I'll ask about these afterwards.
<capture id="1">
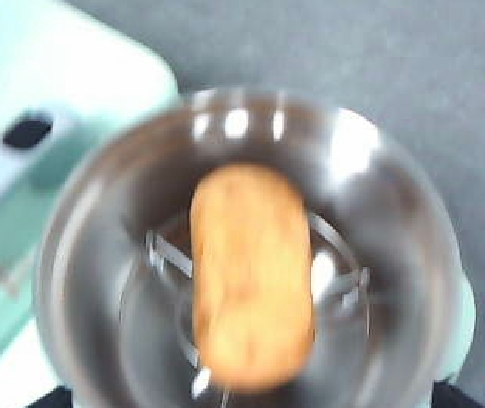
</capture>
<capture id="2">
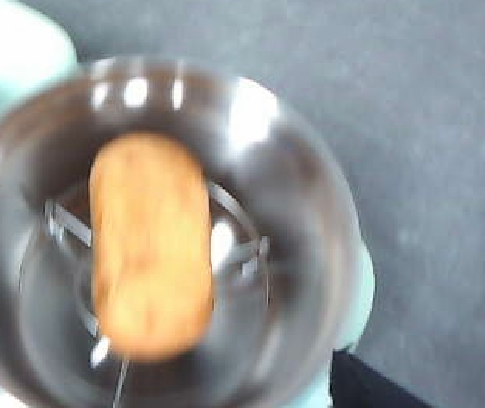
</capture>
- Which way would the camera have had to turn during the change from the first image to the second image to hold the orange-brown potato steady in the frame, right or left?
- left
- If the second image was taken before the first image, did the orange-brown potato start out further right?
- no
